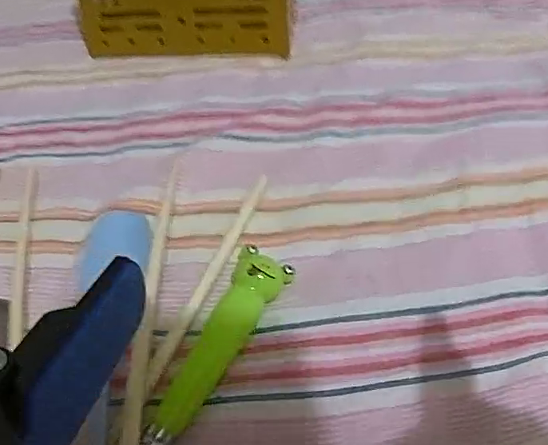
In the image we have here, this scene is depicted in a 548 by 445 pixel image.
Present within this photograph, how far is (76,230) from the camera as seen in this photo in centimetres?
21.7

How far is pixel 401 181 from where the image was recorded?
225 millimetres

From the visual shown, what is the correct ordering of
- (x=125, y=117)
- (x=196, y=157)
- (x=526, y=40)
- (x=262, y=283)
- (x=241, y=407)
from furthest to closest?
(x=526, y=40), (x=125, y=117), (x=196, y=157), (x=262, y=283), (x=241, y=407)

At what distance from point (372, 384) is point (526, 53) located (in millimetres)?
252

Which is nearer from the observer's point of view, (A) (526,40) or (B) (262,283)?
(B) (262,283)

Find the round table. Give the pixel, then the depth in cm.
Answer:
[504, 148], 23.0 cm

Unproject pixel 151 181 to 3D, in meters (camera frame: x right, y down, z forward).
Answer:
(-0.060, -0.018, 0.235)

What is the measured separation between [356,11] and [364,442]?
306mm

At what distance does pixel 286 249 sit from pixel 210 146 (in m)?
0.075

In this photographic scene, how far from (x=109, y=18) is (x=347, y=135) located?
191 millimetres

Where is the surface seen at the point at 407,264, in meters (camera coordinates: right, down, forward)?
(0.053, 0.018, 0.194)

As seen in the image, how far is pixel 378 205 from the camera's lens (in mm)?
217

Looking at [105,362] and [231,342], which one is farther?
[231,342]

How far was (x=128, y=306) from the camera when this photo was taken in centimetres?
10.6

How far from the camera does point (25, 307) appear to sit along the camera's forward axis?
7.51 inches

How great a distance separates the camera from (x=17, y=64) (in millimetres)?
326

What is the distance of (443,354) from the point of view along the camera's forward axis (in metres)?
0.166

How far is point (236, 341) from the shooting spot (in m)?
0.173

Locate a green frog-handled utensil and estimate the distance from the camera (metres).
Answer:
(224, 340), 0.172 metres

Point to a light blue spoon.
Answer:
(113, 244)
